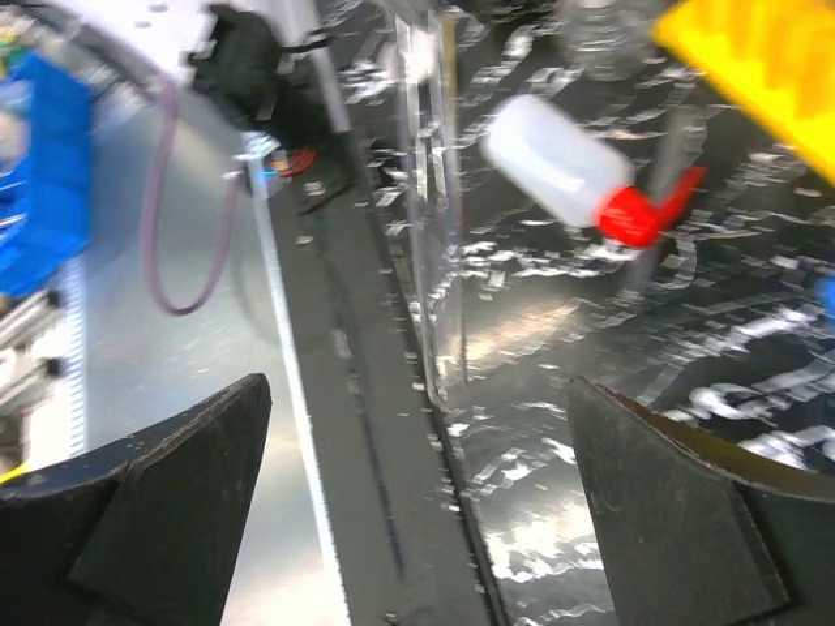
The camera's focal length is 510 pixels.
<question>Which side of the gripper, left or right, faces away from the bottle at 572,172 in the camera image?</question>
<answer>Left</answer>
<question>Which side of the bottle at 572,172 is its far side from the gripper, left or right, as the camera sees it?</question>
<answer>Right</answer>
